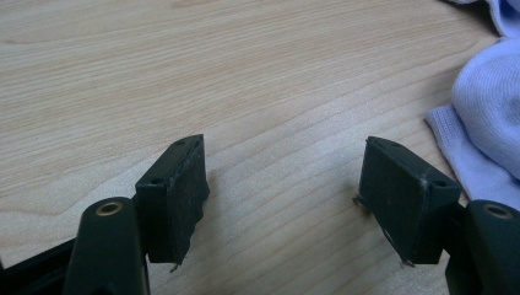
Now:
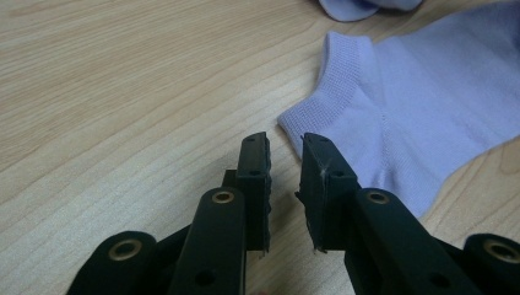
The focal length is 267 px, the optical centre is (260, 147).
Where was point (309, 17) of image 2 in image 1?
[469, 36]
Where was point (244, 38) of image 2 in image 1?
[396, 51]
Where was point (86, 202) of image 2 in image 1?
[237, 197]
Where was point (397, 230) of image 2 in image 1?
on the gripper
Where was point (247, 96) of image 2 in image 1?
[402, 113]
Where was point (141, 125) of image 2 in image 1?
[291, 127]
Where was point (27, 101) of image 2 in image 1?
[184, 86]
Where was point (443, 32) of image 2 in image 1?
out of view
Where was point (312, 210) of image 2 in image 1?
on the gripper
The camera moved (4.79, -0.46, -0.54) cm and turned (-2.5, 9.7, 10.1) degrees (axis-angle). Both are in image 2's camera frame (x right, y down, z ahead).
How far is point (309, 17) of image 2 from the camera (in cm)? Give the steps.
Same point in image 1: (469, 36)
Lens distortion: small
Without the rotation = (469, 36) rotated by (2.5, -9.7, -10.1) degrees = (387, 6)
Shift in x = 387 - 309 = 78 px
Pixels from centre = 387 - 260 = 127 px
Depth = (focal length * move right - pixels from centre * move ahead) / shift = (267 * 4.79 - 127 * (-0.54)) / 78 = (1278.93 - (-68.58)) / 78 = 1347.51 / 78 = 17.3 cm
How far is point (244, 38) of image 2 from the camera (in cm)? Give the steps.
Same point in image 1: (396, 51)
Lens distortion: small
Without the rotation = (396, 51) rotated by (2.5, -9.7, -10.1) degrees = (327, 26)
Shift in x = 327 - 244 = 83 px
Pixels from centre = 327 - 260 = 67 px
Depth = (focal length * move right - pixels from centre * move ahead) / shift = (267 * 4.79 - 67 * (-0.54)) / 83 = (1278.93 - (-36.18)) / 83 = 1315.11 / 83 = 15.8 cm
